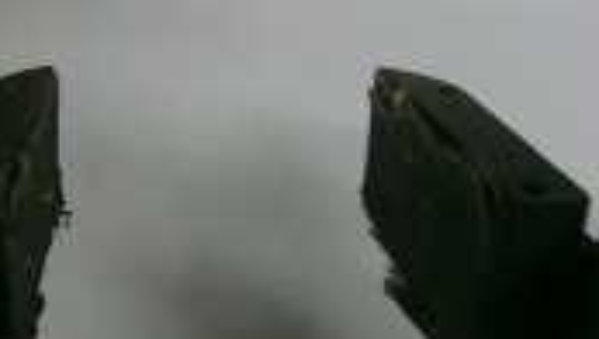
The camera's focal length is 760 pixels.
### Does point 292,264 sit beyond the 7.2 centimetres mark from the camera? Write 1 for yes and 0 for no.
1

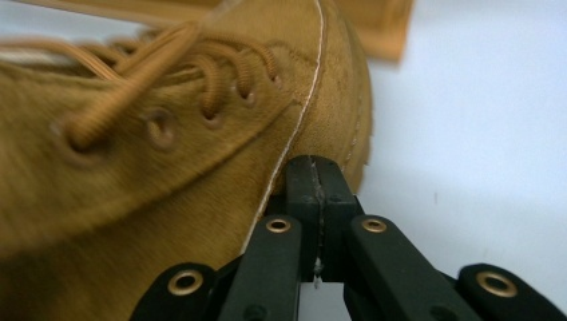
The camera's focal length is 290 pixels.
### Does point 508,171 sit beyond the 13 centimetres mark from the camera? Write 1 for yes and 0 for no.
1

